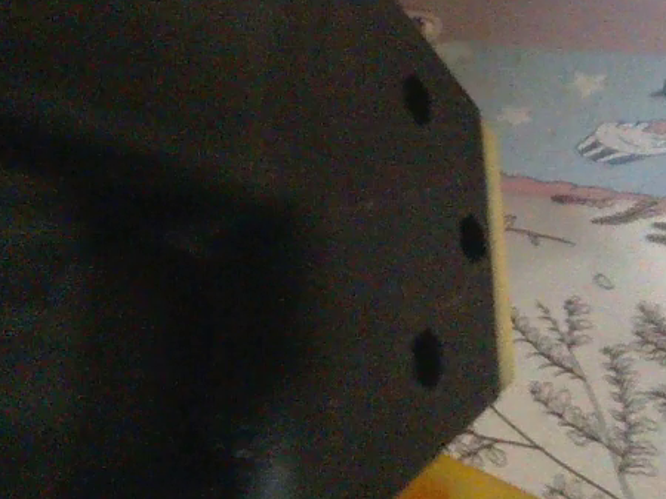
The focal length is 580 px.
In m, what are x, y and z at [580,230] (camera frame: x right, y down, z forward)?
(0.058, -0.005, 0.137)

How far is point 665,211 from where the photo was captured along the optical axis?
136 mm

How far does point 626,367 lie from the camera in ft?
0.418

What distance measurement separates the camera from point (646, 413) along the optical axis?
0.408 feet

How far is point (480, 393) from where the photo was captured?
0.213 feet

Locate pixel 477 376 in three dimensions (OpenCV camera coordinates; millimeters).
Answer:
(16, 14, 65)

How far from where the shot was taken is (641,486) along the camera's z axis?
12.1 cm

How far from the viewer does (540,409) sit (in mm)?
127

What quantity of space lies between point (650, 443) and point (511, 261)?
0.047 meters

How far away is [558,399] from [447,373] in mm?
80

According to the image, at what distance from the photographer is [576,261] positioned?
0.135 meters

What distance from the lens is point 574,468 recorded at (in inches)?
4.84

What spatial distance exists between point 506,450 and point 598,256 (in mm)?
49

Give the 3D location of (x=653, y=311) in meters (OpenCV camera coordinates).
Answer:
(0.071, 0.014, 0.130)

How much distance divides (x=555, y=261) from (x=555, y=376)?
26 millimetres

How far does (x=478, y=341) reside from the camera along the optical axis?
66 millimetres
